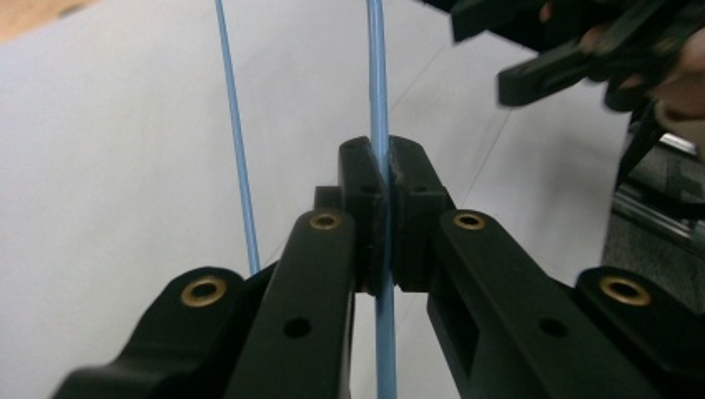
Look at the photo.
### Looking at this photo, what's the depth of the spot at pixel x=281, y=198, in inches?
10.0 inches.

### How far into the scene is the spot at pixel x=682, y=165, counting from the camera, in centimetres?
118.9 centimetres.

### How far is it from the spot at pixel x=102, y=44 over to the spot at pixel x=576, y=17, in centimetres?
36.4 centimetres.

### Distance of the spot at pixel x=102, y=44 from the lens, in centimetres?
31.1 centimetres.

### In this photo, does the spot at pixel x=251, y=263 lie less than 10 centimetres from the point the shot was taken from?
No.

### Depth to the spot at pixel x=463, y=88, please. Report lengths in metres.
0.346 metres.

